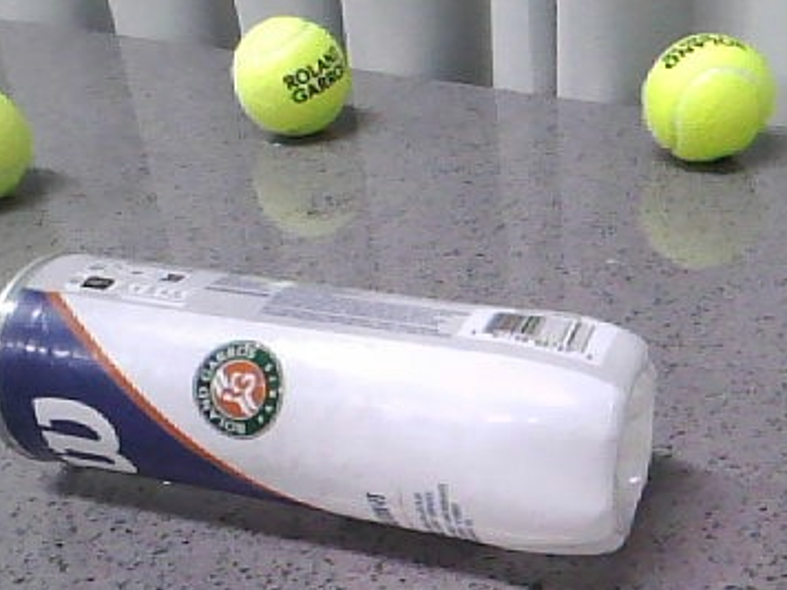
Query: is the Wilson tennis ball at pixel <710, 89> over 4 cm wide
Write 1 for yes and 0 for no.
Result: 1
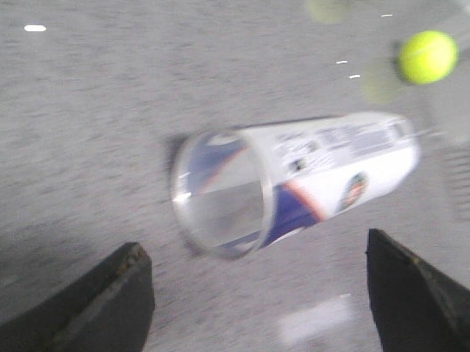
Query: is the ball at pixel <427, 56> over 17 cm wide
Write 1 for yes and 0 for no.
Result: 0
